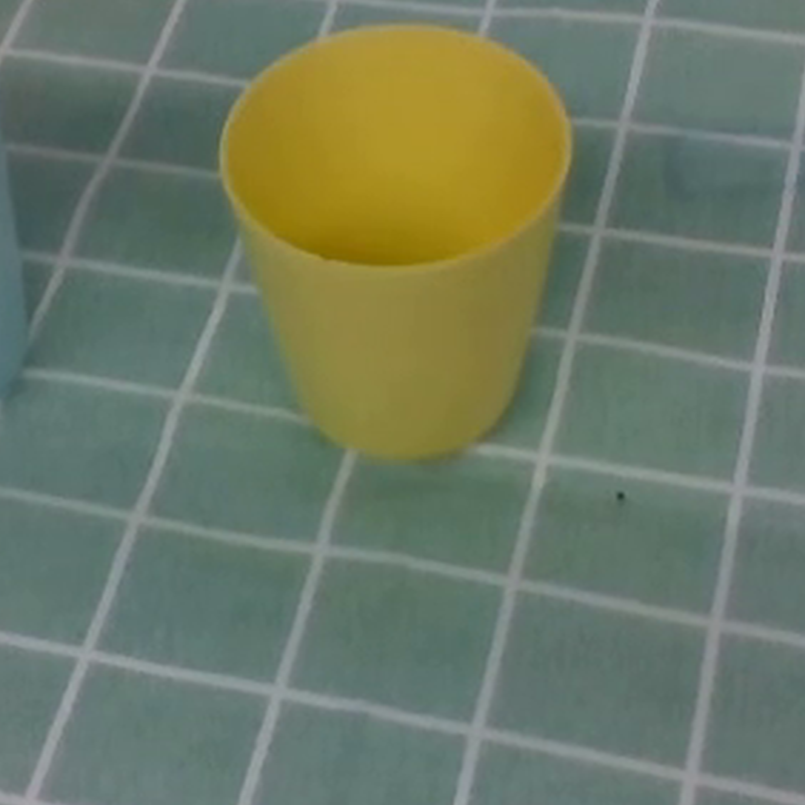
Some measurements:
Prompt: In the real world, how wide is the yellow cup? [centimetres]
Response: ~6.8 centimetres.

Prompt: Looking at this photo, what's the depth of the yellow cup? [centimetres]
Response: ~45.0 centimetres.

Prompt: Need the yellow cup's length. [centimetres]
Response: ~10.4 centimetres.

